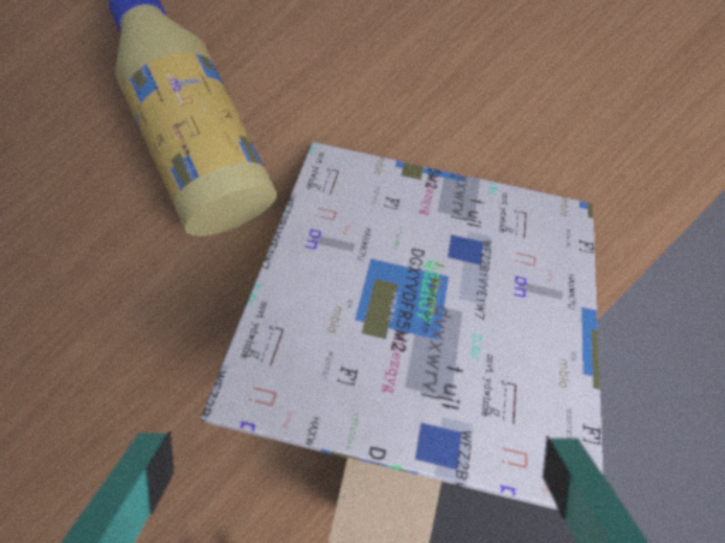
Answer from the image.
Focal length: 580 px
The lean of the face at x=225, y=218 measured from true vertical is 0 degrees.
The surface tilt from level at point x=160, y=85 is 7 degrees.
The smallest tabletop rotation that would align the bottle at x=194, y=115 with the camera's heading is 24 degrees.
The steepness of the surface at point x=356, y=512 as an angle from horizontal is 0 degrees.
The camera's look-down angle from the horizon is 80 degrees.
